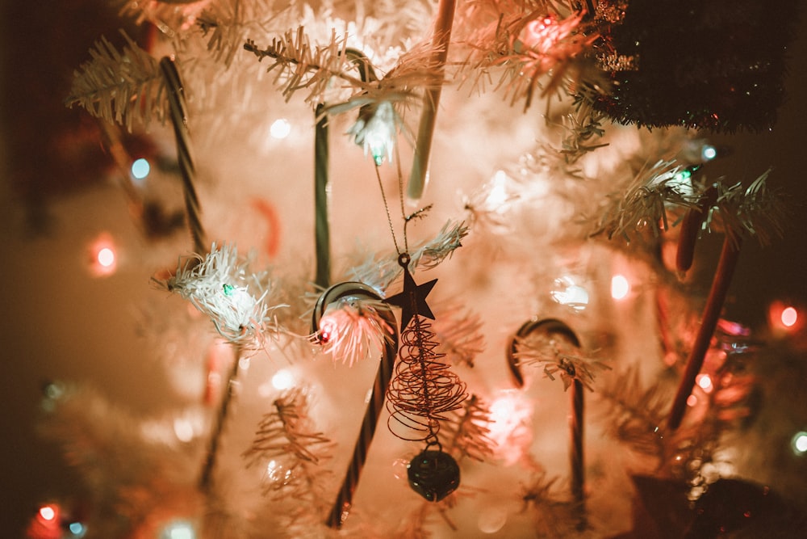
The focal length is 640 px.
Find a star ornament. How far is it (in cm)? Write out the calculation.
Position in the image: (411, 296)
Opposite edges: (403, 331), (407, 253)
Size in pixels = √((407 − 403)² + (331 − 253)²) = 78 px
Actual size ≈ 3.3 cm
Depth = focal length × actual size / size in pixels = 640 × 3.3 / 78 = 27.1 cm
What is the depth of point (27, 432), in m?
0.369
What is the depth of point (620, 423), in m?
0.372
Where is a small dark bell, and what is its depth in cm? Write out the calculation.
Position in the image: (433, 474)
Opposite edges: (407, 466), (458, 482)
Size in pixels = √((458 − 407)² + (482 − 466)²) = 53 px
Actual size ≈ 2.4 cm
Depth = focal length × actual size / size in pixels = 640 × 2.4 / 53 = 29.0 cm
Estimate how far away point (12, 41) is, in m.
0.329
